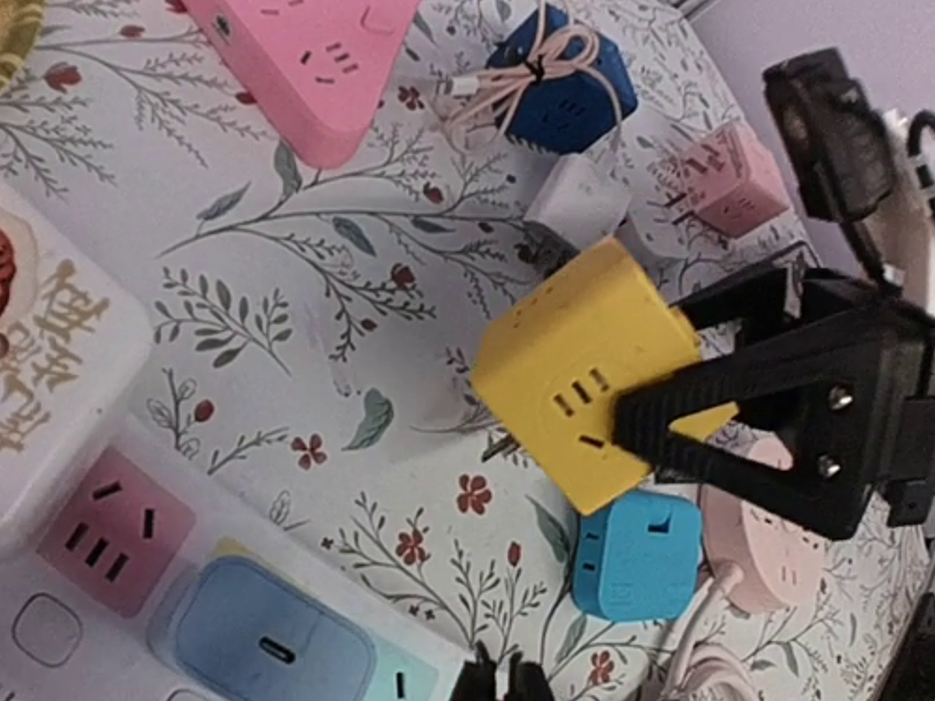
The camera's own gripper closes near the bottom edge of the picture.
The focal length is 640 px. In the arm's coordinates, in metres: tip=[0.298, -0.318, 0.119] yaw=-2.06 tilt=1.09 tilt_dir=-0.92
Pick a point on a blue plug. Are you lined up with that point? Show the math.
Blue plug: at (638, 559)
Spot straight below the gripper: (380, 681)
Gap right in the picture ≈ 0.142 m
Gap up in the picture ≈ 0.048 m
Picture right, in the arm's axes = (cos(yaw), sin(yaw)) = (cos(-2.06), sin(-2.06)) = (-0.470, -0.883)
Picture up, in the arm's axes = (-sin(yaw), cos(yaw)) = (0.883, -0.470)
Move = gap right · picture right + gap up · picture up = 0.142 · (-0.470, -0.883) + 0.048 · (0.883, -0.470) = (-0.024, -0.148) m
Goal = tip + move = (0.298, -0.318) + (-0.024, -0.148) = (0.274, -0.466) m
Length of the move = √((-0.024)² + (-0.148)²) = 0.150 m
Lined up (within 0.02 m)? 0.150 ≥ 0.02, so no
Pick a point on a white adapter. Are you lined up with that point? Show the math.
White adapter: at (578, 205)
Spot straight below the gripper: (380, 681)
Gap right in the picture ≈ 0.107 m
Gap up in the picture ≈ 0.212 m
Picture right, in the arm's axes = (cos(yaw), sin(yaw)) = (cos(-2.06), sin(-2.06)) = (-0.470, -0.883)
Picture up, in the arm's axes = (-sin(yaw), cos(yaw)) = (0.883, -0.470)
Move = gap right · picture right + gap up · picture up = 0.107 · (-0.470, -0.883) + 0.212 · (0.883, -0.470) = (0.137, -0.194) m
Goal = tip + move = (0.298, -0.318) + (0.137, -0.194) = (0.435, -0.512) m
Length of the move = √(0.137² + (-0.194)²) = 0.237 m
Lined up (within 0.02 m)? 0.237 ≥ 0.02, so no
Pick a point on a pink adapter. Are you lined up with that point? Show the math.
Pink adapter: at (308, 8)
Spot straight below the gripper: (380, 681)
Gap right in the picture ≈ -0.046 m
Gap up in the picture ≈ 0.246 m
Picture right, in the arm's axes = (cos(yaw), sin(yaw)) = (cos(-2.06), sin(-2.06)) = (-0.470, -0.883)
Picture up, in the arm's axes = (-sin(yaw), cos(yaw)) = (0.883, -0.470)
Move = gap right · picture right + gap up · picture up = -0.046 · (-0.470, -0.883) + 0.246 · (0.883, -0.470) = (0.239, -0.075) m
Goal = tip + move = (0.298, -0.318) + (0.239, -0.075) = (0.537, -0.393) m
Length of the move = √(0.239² + (-0.075)²) = 0.250 m
Lined up (within 0.02 m)? 0.250 ≥ 0.02, so no
